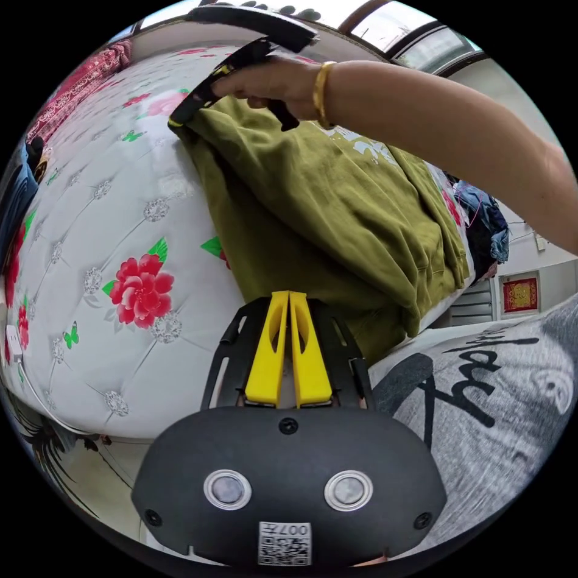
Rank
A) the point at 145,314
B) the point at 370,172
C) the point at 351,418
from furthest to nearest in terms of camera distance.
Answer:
1. the point at 370,172
2. the point at 145,314
3. the point at 351,418

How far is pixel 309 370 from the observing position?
7.0 centimetres

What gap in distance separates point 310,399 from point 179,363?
15.2 centimetres

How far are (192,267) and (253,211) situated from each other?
92 millimetres

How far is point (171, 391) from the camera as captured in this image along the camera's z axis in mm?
136

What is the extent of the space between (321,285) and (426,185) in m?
0.52

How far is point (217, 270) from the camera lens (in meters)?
0.17

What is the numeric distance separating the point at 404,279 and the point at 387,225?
80 mm

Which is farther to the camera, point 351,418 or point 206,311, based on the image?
point 206,311

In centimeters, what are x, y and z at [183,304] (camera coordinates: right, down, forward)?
(-10.9, 1.6, 15.7)

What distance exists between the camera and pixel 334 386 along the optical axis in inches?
2.48

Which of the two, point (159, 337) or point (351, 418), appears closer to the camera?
point (351, 418)

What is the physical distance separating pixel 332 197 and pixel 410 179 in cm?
33.3

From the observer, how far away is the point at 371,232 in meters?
0.21

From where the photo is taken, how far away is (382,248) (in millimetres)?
193

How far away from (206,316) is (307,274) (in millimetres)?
119

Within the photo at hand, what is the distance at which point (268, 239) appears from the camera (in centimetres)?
18.5

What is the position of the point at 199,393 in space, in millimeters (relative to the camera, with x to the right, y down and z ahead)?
(-95, 109, 146)

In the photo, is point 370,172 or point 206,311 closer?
point 206,311

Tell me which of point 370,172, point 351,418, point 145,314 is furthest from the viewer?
point 370,172

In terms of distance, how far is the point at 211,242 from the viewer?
17.6 cm

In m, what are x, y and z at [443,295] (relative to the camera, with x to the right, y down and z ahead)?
(0.351, 0.013, 0.294)

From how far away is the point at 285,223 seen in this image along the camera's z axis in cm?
18.9
